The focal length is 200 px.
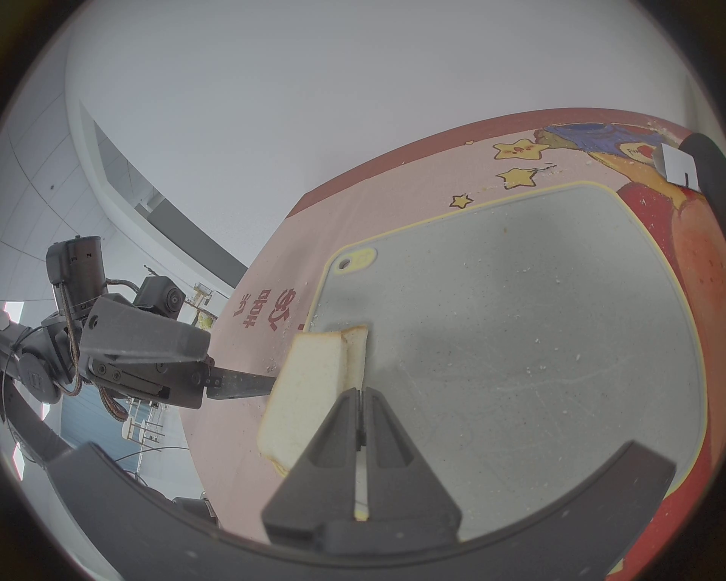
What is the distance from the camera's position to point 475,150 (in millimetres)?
187

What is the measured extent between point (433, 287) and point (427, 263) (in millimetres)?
22

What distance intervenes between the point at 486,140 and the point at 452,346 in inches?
10.79

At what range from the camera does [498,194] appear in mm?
130

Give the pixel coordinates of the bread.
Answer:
(311,393)

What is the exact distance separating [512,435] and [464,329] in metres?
0.054

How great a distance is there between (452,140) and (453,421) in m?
0.347

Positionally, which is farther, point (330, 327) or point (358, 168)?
point (358, 168)

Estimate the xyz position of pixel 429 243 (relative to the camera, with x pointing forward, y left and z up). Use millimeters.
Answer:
(140, -51, 36)

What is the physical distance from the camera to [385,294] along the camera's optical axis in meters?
0.136

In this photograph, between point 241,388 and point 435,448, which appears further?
point 241,388

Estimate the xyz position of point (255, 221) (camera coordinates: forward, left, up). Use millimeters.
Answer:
(684, 421, 276)

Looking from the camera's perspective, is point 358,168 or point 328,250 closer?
point 328,250

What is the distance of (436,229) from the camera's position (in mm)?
144

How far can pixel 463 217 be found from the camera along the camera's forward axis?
13.5 cm

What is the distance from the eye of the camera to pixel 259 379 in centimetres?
14.2

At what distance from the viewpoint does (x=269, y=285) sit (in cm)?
27.1

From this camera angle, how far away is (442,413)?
75 millimetres
